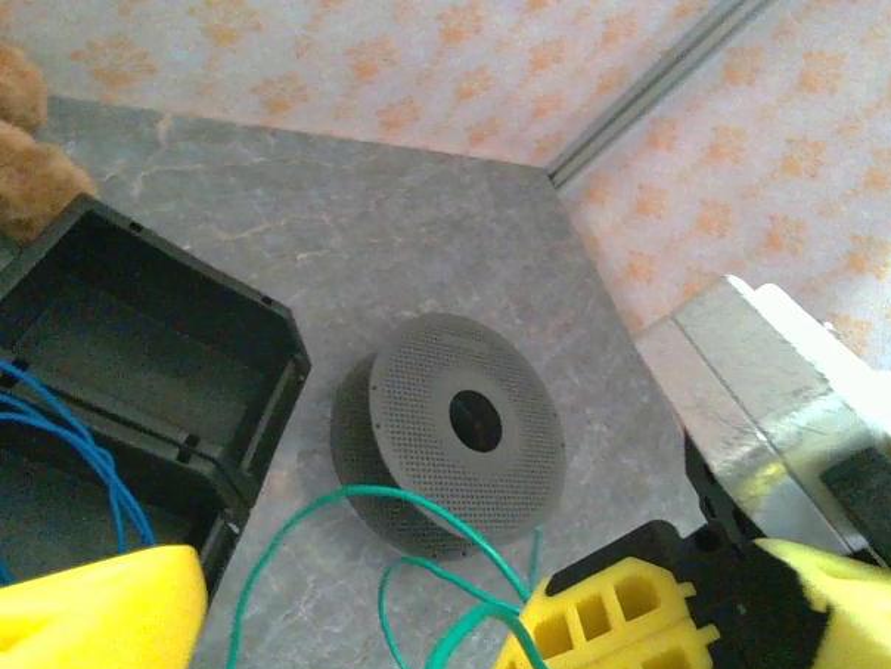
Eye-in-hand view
If the robot shifts sideways to the camera's right, does it go toward or away from the black tray at pixel column 182, row 365? Away from.
Measuring sideways from the black tray at pixel column 182, row 365, which edge of the frame, right or left, could a ruler reach only in the longest distance? Right.
